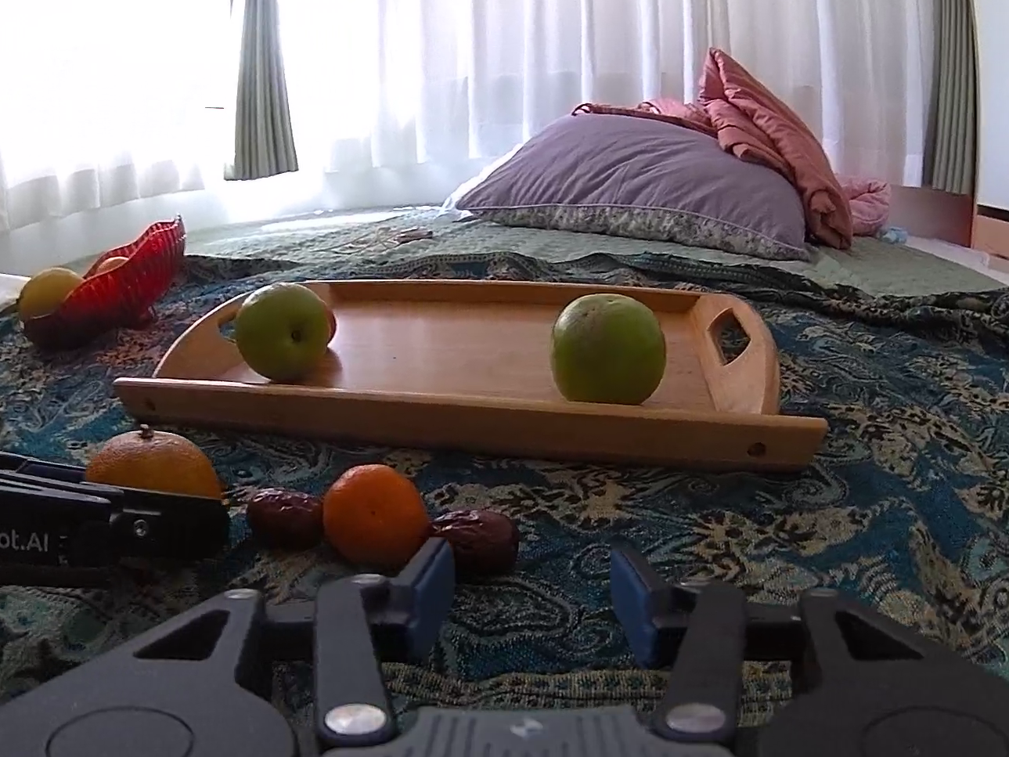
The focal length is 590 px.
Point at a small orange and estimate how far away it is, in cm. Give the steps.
Pixel: (376, 521)
Edge pixels: (342, 555), (408, 479)
Apparent size = sqrt((408 - 342)**2 + (555 - 479)**2) = 101 px
Physical size ~ 3.4 cm
Depth = focal length * physical size / apparent size = 590 * 3.4 / 101 = 19.9 cm
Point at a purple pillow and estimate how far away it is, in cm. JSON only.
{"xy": [615, 175], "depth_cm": 98.7}
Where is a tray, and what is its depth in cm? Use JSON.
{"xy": [428, 362], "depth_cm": 35.0}
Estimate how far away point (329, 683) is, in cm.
6.3
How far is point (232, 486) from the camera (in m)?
0.233
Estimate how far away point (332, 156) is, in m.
1.723
